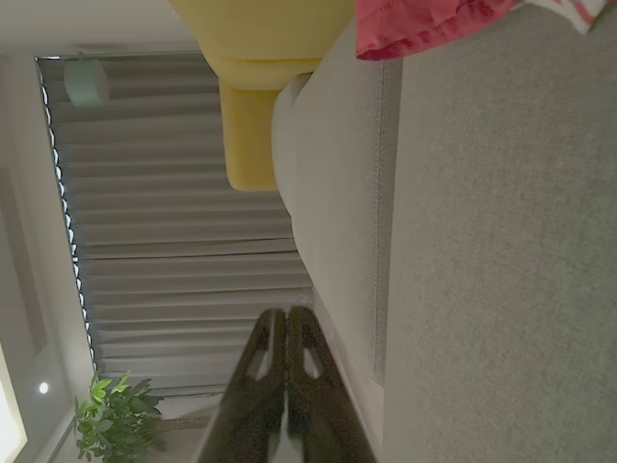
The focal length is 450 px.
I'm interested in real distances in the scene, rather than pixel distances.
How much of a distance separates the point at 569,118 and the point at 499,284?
0.07 meters

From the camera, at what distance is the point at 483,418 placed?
0.690 ft

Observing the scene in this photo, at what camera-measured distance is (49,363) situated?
3.67 m

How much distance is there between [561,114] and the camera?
0.551 ft

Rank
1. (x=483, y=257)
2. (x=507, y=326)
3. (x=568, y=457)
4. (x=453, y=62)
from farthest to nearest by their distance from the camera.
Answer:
(x=453, y=62)
(x=483, y=257)
(x=507, y=326)
(x=568, y=457)

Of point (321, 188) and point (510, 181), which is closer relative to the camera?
point (510, 181)

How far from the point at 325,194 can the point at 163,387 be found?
3896mm

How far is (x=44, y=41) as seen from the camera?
2.76 m

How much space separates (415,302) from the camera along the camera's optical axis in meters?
0.31

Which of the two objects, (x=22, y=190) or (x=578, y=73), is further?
(x=22, y=190)

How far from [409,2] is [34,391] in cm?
408.2

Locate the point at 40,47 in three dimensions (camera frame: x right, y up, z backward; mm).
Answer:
(-1734, 1192, -2961)

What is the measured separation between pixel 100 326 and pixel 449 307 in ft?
13.85

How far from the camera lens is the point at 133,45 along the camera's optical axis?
3061mm

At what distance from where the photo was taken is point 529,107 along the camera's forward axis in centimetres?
18.6

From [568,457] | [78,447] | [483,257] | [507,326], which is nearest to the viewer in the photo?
[568,457]

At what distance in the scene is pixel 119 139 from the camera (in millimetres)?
3567

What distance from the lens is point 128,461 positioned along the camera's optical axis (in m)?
3.23

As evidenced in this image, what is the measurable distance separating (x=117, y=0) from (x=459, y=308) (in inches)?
84.48

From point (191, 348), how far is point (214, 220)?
1.23 metres

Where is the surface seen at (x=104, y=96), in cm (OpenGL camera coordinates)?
(-136.4, 89.4, -306.1)

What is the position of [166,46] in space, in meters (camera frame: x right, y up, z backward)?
(-0.967, 1.251, -3.182)
